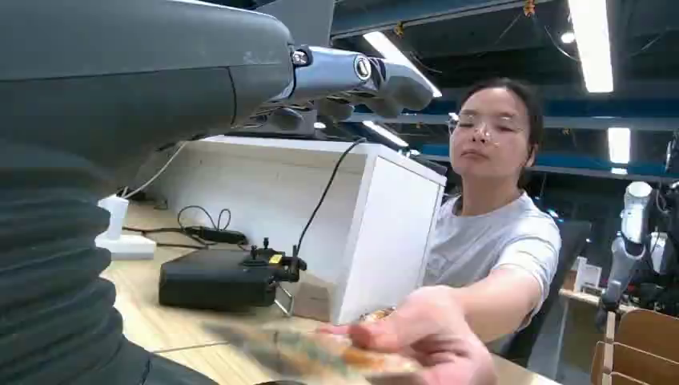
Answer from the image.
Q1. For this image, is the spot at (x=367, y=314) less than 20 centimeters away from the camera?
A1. No

